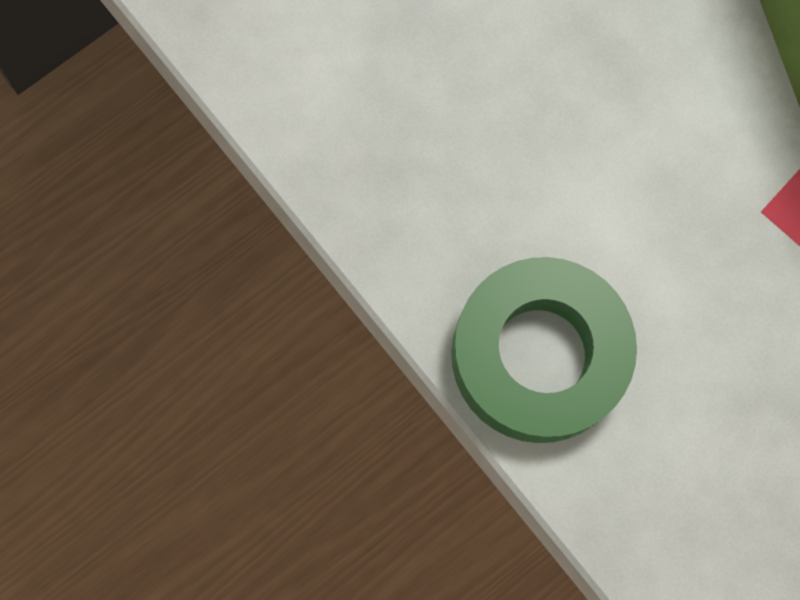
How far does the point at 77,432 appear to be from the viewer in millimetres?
1298

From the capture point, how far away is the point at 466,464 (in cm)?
130.6

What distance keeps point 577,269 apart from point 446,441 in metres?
0.816

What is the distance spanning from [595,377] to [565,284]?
33mm

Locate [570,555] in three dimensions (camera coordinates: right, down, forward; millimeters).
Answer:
(58, 86, 504)

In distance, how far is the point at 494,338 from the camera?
49.9 cm

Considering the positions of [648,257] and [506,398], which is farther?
[648,257]

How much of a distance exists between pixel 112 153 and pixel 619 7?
2.875ft

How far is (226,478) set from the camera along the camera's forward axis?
129.5 centimetres

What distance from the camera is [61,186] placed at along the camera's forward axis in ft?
4.410

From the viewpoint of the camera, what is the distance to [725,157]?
0.535 m

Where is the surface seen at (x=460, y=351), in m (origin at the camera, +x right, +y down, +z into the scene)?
(0.020, 0.017, 0.497)

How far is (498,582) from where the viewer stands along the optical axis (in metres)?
1.286

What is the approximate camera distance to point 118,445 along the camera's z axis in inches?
51.08

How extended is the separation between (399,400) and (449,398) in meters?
0.805

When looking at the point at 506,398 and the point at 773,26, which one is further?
the point at 773,26

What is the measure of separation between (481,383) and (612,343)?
0.152ft

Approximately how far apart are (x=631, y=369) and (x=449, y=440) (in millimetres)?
818

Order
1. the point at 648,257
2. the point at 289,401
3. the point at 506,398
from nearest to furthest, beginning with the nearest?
the point at 506,398 < the point at 648,257 < the point at 289,401

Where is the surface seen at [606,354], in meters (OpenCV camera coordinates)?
(0.069, 0.018, 0.499)

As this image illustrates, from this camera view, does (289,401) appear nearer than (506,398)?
No

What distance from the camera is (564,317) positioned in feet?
1.703

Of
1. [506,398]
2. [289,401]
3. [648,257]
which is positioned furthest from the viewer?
[289,401]
